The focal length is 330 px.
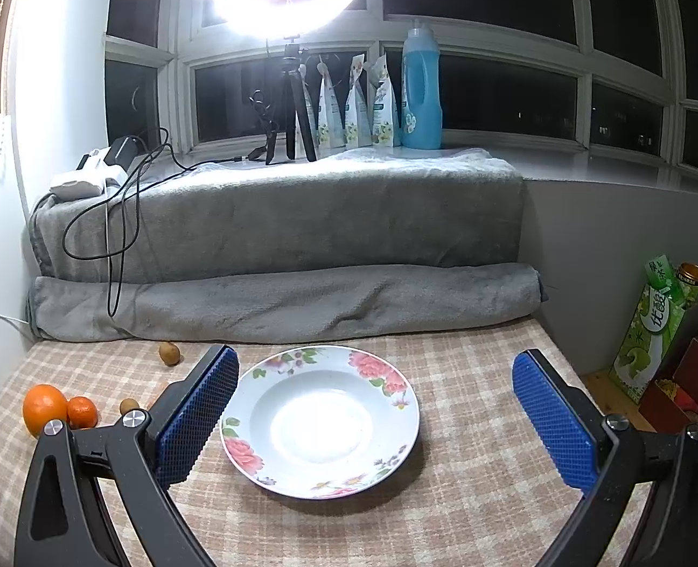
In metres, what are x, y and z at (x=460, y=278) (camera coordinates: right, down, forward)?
(0.143, -0.005, 0.412)

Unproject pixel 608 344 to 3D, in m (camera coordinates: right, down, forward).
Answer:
(0.548, 0.145, 0.542)

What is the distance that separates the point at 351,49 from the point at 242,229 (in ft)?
2.87

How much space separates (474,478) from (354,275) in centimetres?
27.4

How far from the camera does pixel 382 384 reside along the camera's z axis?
12.39 inches

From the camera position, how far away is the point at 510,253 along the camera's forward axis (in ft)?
1.40

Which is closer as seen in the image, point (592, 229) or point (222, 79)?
point (592, 229)

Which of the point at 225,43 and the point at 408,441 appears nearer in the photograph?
the point at 408,441

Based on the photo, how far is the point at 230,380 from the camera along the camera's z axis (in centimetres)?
10.6

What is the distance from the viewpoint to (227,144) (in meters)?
1.05

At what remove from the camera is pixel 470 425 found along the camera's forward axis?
284 millimetres

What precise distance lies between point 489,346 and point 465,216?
16.9 cm

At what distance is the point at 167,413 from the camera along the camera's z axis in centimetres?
7.3

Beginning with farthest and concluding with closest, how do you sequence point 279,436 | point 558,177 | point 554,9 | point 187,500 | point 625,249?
point 554,9
point 625,249
point 558,177
point 279,436
point 187,500

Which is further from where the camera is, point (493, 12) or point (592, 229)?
point (493, 12)

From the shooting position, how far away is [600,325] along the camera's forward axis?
1.689 ft

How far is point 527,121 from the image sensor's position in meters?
1.04

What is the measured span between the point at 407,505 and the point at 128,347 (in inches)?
16.20

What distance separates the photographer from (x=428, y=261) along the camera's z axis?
1.423 feet

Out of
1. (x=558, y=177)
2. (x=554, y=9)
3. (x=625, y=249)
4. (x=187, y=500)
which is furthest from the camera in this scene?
(x=554, y=9)

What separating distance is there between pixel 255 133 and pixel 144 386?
1010mm

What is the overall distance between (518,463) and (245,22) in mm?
672

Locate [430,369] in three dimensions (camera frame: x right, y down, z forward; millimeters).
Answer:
(90, 98, 359)
